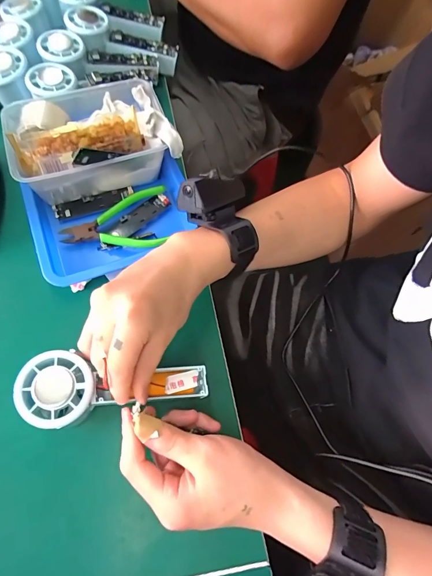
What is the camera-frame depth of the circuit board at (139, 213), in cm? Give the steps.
Edges: (113, 234), (168, 197)
Actual size across the view ≈ 7.4 cm
Size in the image = √((168 − 113)² + (234 − 197)²) = 66 px
Focal length ≈ 340 px
Depth = focal length × actual size ÷ size in the image = 340 × 7.4 ÷ 66 = 38.1 cm
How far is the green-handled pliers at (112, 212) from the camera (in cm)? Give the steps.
Edges: (66, 242), (168, 237)
Actual size across the view ≈ 11.0 cm
Size in the image = √((168 − 66)² + (242 − 237)²) = 102 px
Depth = focal length × actual size ÷ size in the image = 340 × 11.0 ÷ 102 = 36.7 cm
